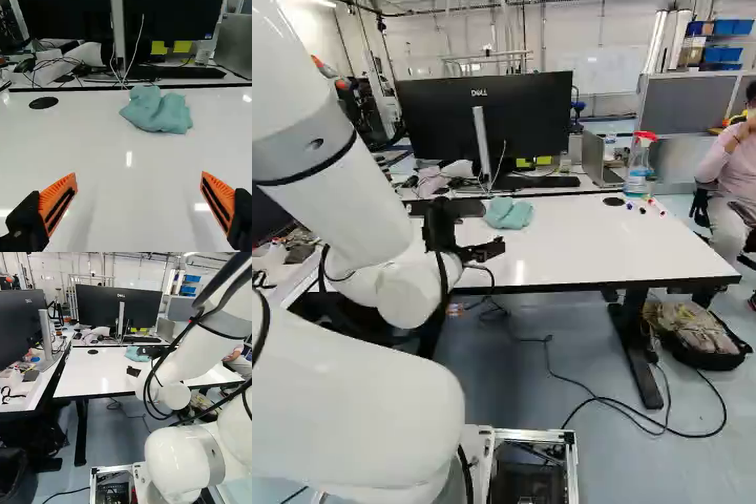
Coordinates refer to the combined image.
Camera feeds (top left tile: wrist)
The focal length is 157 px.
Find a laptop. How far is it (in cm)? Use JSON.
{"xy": [244, 44], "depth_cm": 66.5}
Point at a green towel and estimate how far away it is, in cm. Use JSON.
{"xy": [159, 110], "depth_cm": 43.0}
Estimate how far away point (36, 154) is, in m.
0.318
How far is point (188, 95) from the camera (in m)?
0.570
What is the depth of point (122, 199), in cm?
24.9
